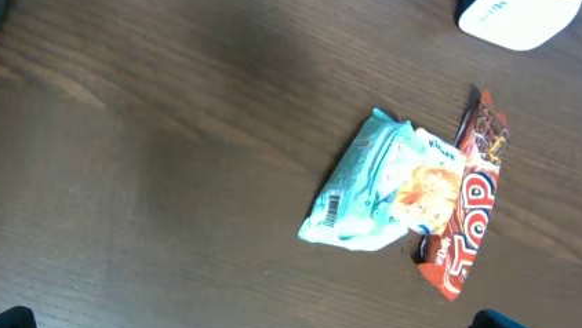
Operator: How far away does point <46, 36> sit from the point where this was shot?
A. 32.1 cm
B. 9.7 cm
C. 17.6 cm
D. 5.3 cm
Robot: A
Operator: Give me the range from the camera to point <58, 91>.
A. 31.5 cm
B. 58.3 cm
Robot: A
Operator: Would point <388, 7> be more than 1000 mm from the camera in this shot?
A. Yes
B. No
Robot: B
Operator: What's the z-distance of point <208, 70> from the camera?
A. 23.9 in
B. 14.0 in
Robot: B
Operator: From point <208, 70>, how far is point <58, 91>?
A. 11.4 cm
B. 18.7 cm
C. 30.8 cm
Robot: A
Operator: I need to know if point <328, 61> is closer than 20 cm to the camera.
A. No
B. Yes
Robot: A
